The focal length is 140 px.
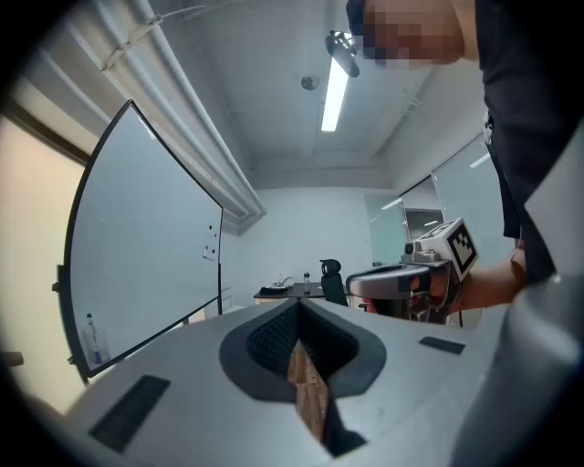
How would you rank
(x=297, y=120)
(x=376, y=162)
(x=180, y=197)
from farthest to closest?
(x=376, y=162) > (x=297, y=120) > (x=180, y=197)

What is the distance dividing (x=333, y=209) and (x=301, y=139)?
4.842ft

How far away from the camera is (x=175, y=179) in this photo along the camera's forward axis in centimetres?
60.3

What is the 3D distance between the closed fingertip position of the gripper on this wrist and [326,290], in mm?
1282

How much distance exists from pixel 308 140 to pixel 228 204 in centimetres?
181.1

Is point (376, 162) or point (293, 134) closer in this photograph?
point (293, 134)

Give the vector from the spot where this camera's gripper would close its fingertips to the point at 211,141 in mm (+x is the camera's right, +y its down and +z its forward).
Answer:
(-607, -708, 698)

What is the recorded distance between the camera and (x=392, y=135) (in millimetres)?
2194

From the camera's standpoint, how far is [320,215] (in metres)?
2.473

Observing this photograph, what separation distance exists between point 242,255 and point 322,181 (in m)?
2.089

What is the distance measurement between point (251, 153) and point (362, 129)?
2.264m

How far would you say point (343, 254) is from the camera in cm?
231.3

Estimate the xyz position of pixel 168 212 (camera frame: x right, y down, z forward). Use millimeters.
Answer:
(-658, -104, 572)

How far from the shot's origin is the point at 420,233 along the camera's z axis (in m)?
2.267

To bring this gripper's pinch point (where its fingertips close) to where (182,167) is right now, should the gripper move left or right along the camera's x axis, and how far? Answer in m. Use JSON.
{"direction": "left", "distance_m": 0.671}

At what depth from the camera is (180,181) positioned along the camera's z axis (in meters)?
0.646

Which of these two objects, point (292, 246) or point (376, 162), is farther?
point (376, 162)

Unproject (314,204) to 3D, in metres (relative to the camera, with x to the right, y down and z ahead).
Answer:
(0.382, -0.506, 2.527)

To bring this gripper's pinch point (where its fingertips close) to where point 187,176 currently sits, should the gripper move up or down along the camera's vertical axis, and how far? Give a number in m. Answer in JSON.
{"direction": "up", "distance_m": 0.403}

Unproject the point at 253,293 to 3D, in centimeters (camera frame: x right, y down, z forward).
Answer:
(-70.4, 106.8, 222.1)

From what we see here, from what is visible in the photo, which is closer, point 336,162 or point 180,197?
point 180,197

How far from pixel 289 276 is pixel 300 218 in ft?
3.445

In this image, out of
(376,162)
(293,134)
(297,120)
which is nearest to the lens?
(297,120)

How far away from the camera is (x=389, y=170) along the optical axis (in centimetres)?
264.1

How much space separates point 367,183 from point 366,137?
96.3 cm

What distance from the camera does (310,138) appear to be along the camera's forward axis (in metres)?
2.194

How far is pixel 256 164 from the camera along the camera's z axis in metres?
2.812
